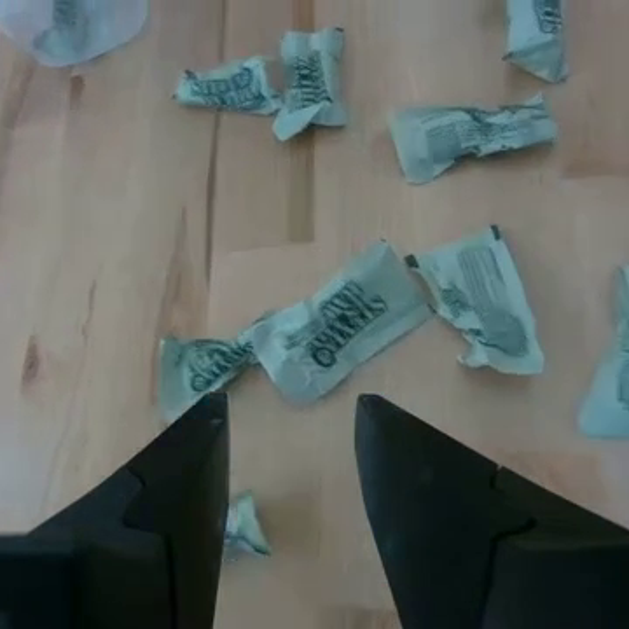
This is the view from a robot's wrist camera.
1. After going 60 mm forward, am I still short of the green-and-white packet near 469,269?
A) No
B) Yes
B
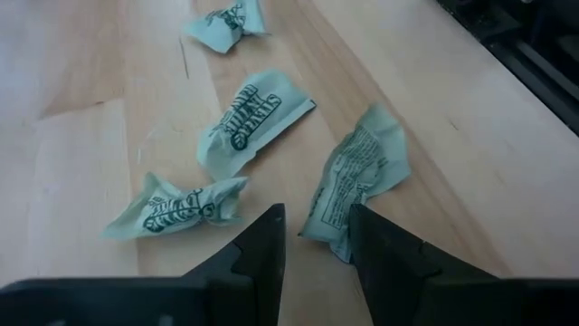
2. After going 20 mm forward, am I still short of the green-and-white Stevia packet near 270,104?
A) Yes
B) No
A
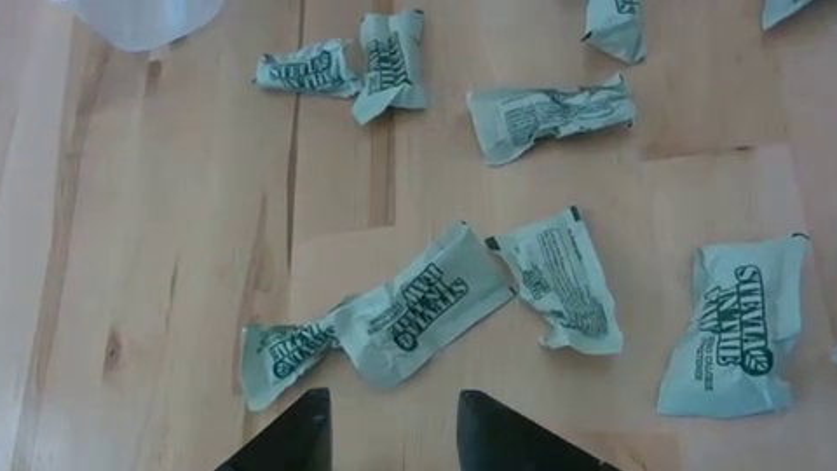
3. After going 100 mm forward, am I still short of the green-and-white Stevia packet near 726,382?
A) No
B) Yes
A
